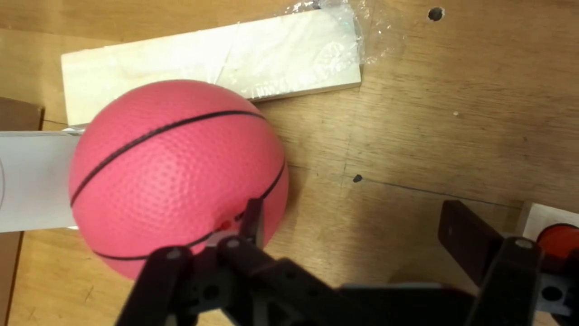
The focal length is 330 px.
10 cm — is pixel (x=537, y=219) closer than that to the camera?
no
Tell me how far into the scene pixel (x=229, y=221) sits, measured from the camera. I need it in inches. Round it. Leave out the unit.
6
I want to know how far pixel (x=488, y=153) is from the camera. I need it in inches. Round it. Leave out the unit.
8
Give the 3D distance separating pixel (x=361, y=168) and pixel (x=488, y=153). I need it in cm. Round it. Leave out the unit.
8
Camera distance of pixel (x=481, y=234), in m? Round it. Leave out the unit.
0.13
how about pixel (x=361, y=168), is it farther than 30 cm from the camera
no
